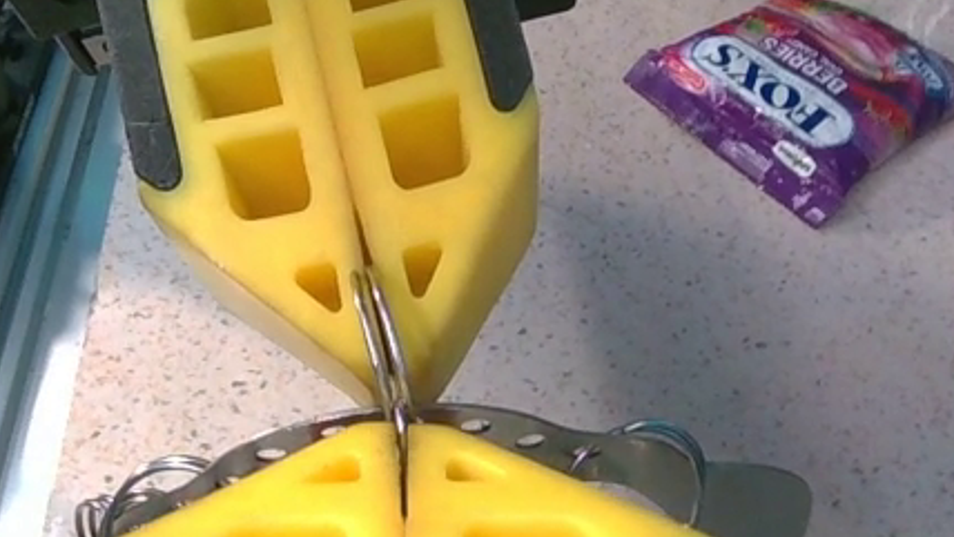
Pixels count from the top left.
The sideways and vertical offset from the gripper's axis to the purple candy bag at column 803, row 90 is 21.8 cm right and 10.6 cm down.
